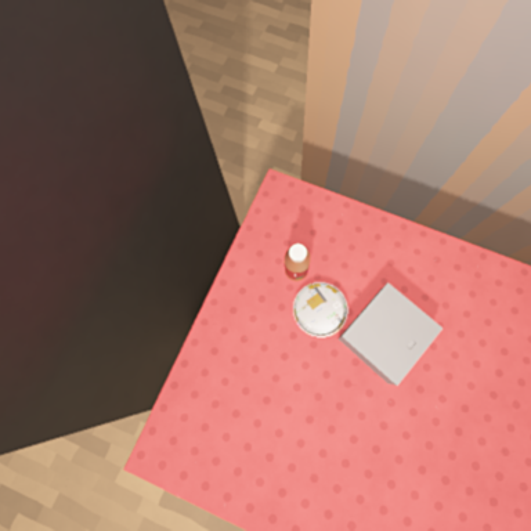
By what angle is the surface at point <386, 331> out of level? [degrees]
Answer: 0
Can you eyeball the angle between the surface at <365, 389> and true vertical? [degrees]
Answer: 90
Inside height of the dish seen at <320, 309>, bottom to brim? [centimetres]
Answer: 1.6
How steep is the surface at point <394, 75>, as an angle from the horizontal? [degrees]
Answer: 90
